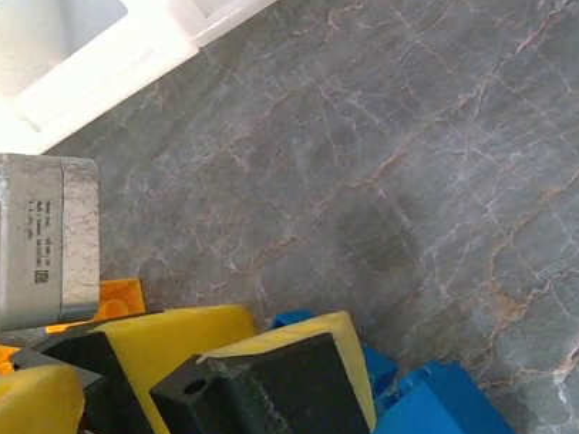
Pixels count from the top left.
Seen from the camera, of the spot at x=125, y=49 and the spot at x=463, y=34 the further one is the spot at x=125, y=49.
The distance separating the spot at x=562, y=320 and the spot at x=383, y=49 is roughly 5 inches.
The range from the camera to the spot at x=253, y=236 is 10 inches.
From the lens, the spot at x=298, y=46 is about 10 inches away.
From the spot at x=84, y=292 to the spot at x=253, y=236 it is 5 inches.
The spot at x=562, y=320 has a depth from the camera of 7 inches.
